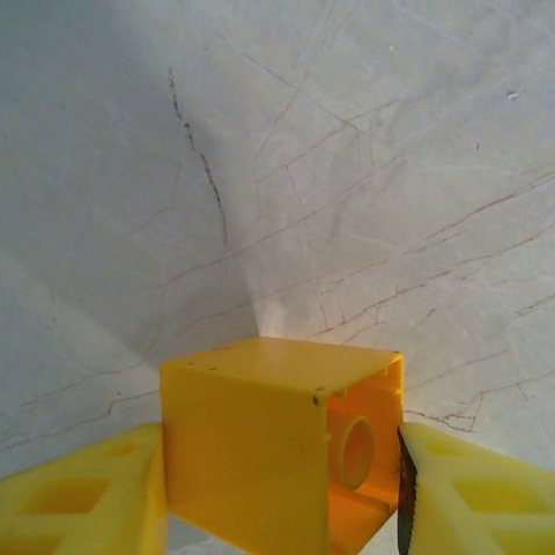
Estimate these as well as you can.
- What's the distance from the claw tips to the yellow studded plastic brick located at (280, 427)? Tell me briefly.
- The separation between the fingertips and the yellow studded plastic brick located at (280, 427) measures 2.2cm.
